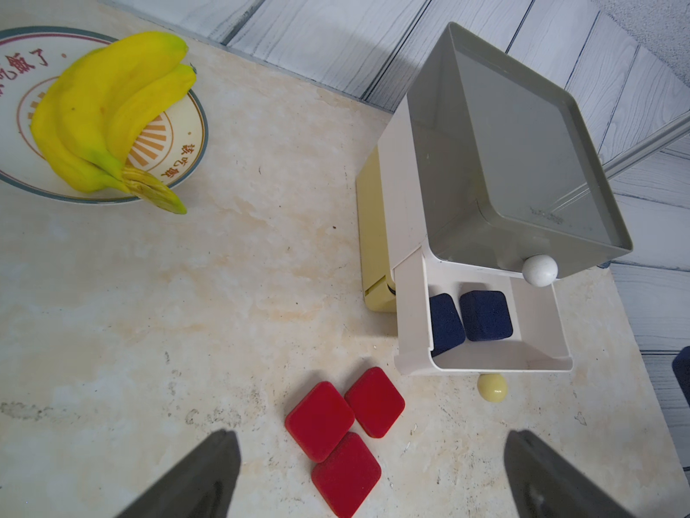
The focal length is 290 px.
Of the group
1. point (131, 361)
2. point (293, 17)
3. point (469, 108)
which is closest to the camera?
point (469, 108)

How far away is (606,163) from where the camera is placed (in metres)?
0.722

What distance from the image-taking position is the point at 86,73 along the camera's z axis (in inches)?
10.91

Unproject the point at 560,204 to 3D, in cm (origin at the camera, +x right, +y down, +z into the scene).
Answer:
(19.7, -4.6, 25.4)

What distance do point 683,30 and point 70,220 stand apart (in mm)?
900

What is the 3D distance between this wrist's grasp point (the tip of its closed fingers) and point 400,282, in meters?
0.222

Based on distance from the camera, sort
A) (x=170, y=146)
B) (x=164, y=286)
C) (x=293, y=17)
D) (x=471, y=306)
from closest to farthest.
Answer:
(x=164, y=286) < (x=471, y=306) < (x=170, y=146) < (x=293, y=17)

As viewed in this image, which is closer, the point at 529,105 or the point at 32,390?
the point at 32,390

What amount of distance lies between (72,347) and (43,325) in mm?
27

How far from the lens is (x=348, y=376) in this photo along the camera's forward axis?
1.090 feet

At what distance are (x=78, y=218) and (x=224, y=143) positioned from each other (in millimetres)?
168

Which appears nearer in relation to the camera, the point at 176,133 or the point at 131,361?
the point at 131,361

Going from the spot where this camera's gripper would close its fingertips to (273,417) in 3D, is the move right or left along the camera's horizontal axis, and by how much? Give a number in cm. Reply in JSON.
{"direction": "left", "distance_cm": 7.7}

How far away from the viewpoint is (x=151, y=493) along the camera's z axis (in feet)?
0.220

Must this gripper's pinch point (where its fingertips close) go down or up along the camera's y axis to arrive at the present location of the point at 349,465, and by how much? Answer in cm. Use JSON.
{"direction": "down", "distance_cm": 13.7}

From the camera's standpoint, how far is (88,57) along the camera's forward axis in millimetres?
287

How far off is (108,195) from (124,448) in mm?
212

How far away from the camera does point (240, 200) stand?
1.193ft

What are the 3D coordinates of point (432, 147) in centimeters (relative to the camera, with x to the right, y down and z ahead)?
(8.5, -9.8, 27.6)

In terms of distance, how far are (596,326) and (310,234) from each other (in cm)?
61.4

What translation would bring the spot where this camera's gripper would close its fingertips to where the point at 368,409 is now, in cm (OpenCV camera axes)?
(2.0, 9.9, 21.6)

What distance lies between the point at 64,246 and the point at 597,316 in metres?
0.854

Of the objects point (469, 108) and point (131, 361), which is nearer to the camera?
point (469, 108)

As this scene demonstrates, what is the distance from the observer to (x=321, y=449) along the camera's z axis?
275 mm

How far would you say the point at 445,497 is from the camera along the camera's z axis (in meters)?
0.321

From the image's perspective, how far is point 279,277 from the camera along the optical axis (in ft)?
1.134

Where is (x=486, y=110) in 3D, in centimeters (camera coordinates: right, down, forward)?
(12.9, -12.5, 26.0)
